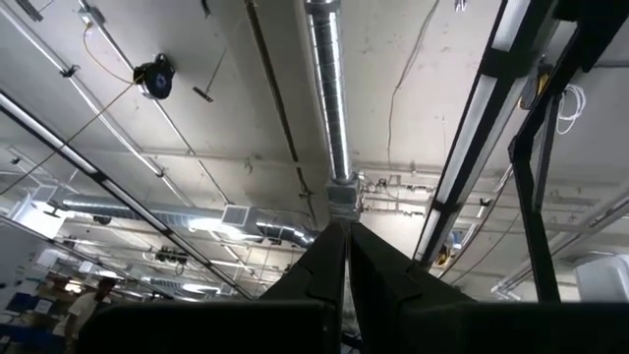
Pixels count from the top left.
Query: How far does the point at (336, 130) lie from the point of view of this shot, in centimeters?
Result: I'd estimate 226.9 cm.
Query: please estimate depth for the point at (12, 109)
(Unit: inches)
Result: Around 77.7 in.
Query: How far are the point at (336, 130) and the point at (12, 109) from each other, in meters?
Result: Around 2.071 m, point to point.
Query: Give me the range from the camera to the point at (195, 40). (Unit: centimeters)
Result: Looks like 212.8 cm.
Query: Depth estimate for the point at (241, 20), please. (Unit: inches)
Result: 77.5 in from the camera.
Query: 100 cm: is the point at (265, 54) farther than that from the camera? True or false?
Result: true
